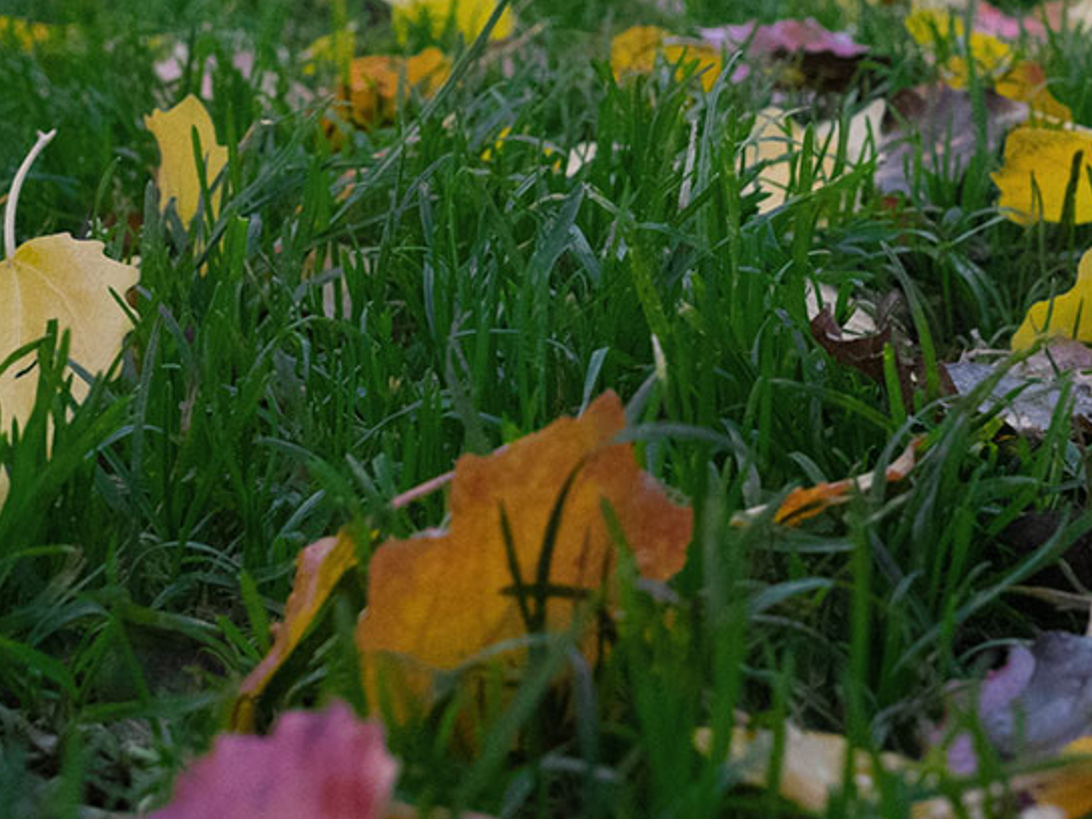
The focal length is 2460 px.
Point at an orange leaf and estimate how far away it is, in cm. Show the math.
Pixel: (514, 557)
Edges: (364, 671), (639, 462)
Apparent span = √((639 - 364)² + (671 - 462)²) = 345 px
Physical span ≈ 7.4 cm
Distance from the camera = focal length × physical span / apparent span = 2460 × 7.4 / 345 = 52.8 cm
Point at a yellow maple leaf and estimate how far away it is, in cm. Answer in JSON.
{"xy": [15, 340], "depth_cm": 64.7}
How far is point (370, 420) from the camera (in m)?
0.656
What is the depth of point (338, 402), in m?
0.654
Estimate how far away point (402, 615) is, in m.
0.518
